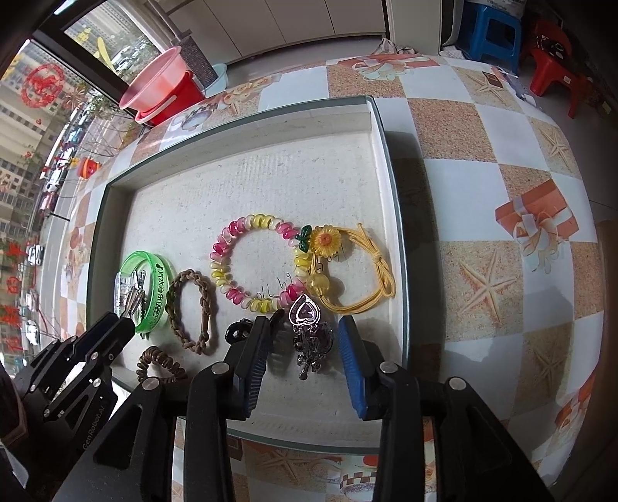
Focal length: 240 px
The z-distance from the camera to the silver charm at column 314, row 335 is 12.9 cm.
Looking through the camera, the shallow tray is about 16.0 cm away.
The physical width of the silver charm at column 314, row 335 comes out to 2.2 cm.
